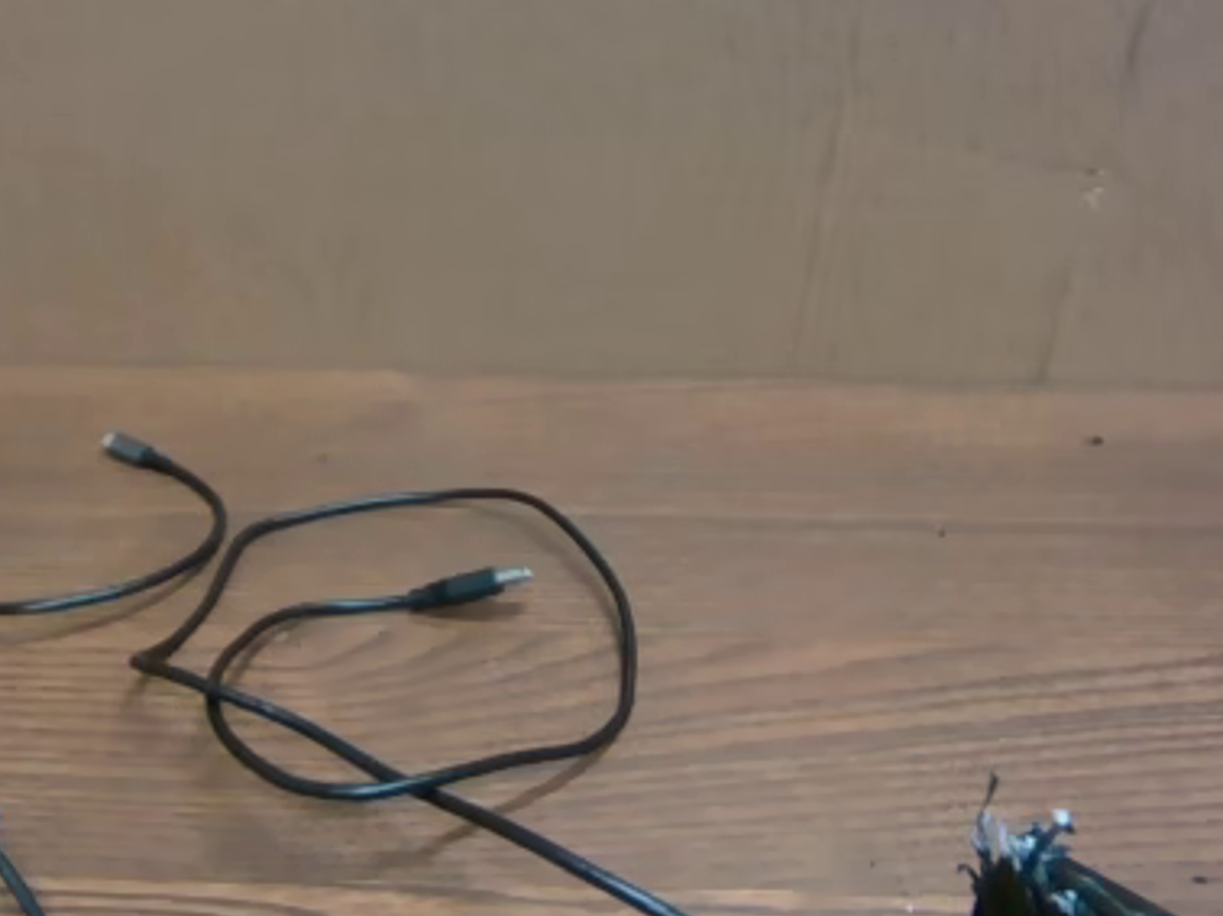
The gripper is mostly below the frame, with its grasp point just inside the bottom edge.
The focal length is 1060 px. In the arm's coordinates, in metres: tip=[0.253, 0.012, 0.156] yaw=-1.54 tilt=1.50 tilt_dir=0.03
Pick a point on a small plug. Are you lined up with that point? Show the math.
Small plug: pixel (486, 580)
Going straight down, the gripper lands: below the image
Gap right in the image ≈ 0.003 m
Gap up in the image ≈ 0.284 m
Image right, in the arm's axes = (cos(yaw), sin(yaw)) = (cos(-1.54), sin(-1.54)) = (0.031, -1.000)
Image up, in the arm's axes = (-sin(yaw), cos(yaw)) = (1.000, 0.031)
Move = gap right · image right + gap up · image up = 0.003 · (0.031, -1.000) + 0.284 · (1.000, 0.031) = (0.284, 0.006) m
Target = tip + move = (0.253, 0.012) + (0.284, 0.006) = (0.537, 0.018) m
Distance to move = √(0.284² + 0.006²) = 0.284 m
Lined up (within 0.02 m)? 0.284 ≥ 0.02, so no
